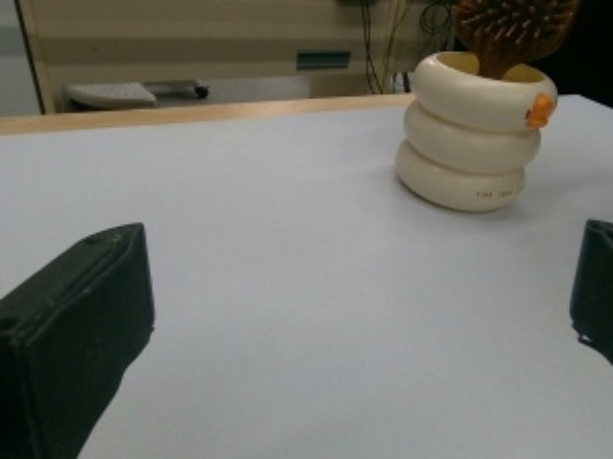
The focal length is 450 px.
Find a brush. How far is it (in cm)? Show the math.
Location: (521, 11)
Edge pixels: (455, 22), (572, 22)
Apparent size = 572 − 455 = 117 px
True size ≈ 7.6 cm
Distance from the camera = focal length × true size / apparent size = 450 × 7.6 / 117 = 29.2 cm
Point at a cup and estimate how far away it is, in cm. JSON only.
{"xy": [478, 132], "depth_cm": 30.2}
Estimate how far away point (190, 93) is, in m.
2.093
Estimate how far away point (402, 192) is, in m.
0.353
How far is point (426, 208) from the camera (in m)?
0.337
